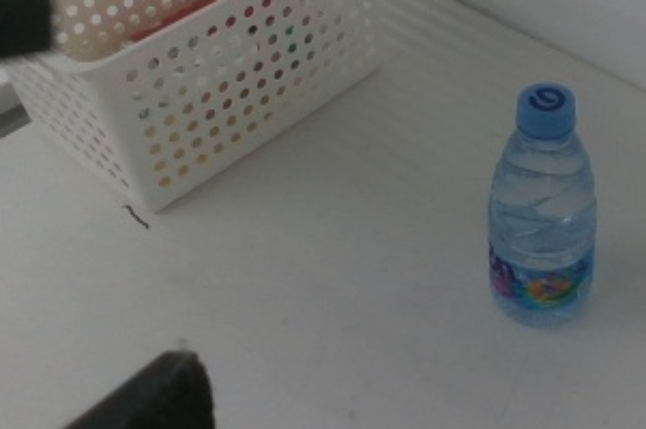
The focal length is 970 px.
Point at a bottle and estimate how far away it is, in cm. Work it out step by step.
Pixel: (539, 217)
Endpoints: (490, 204), (595, 204)
Span in pixels = 595 - 490 = 105 px
Actual span ≈ 5.9 cm
Depth = focal length · actual span / span in pixels = 970 · 5.9 / 105 = 54.5 cm
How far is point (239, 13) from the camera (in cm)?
63.4
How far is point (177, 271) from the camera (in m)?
0.663
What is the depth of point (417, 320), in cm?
63.4
